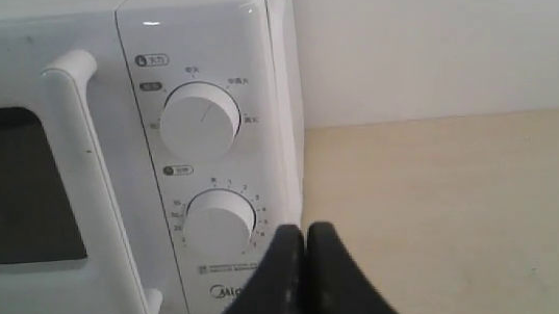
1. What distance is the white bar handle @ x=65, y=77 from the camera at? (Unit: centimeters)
26.1 cm.
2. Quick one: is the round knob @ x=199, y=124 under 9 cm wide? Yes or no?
Yes.
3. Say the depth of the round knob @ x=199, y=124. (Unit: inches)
11.5 in.
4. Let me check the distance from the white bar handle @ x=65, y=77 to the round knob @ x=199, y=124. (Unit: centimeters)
7.2 cm.
